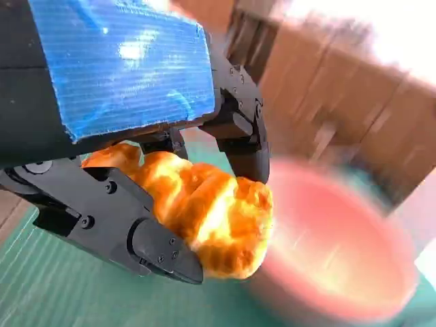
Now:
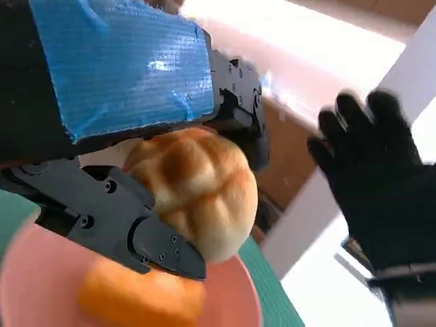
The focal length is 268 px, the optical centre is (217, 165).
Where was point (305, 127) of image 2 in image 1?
[434, 93]
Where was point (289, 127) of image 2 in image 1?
[412, 94]
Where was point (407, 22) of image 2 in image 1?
out of view
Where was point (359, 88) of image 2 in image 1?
out of view
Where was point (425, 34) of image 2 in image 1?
out of view
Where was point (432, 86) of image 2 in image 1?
out of view
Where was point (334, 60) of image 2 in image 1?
out of view
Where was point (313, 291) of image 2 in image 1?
out of view
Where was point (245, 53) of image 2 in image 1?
[353, 16]
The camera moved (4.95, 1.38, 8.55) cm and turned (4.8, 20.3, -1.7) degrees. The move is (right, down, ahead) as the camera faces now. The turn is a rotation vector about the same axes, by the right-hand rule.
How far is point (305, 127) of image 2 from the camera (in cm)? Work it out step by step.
Same point in image 1: (434, 93)
Lens distortion: small
Without the rotation = (434, 93) rotated by (-4.8, -20.3, 1.7) degrees = (307, 131)
Parallax in y = 131 - 127 = 4 px, too small to triangulate
Estimated depth ≈ 163.2 cm
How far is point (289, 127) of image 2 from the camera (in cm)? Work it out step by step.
Same point in image 1: (412, 94)
Lens distortion: small
Without the rotation = (412, 94) rotated by (-4.8, -20.3, 1.7) degrees = (292, 131)
Parallax in y = 131 - 127 = 4 px, too small to triangulate
Estimated depth ≈ 170.0 cm
